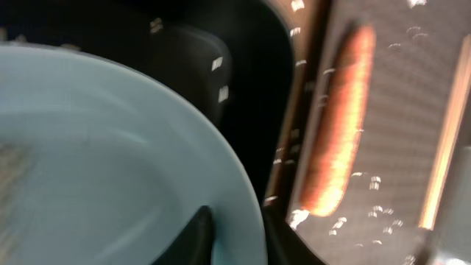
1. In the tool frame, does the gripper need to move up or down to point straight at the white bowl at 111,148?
up
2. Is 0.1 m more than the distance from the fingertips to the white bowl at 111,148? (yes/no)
yes
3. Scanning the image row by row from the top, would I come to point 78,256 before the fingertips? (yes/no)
no
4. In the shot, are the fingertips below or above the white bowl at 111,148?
below
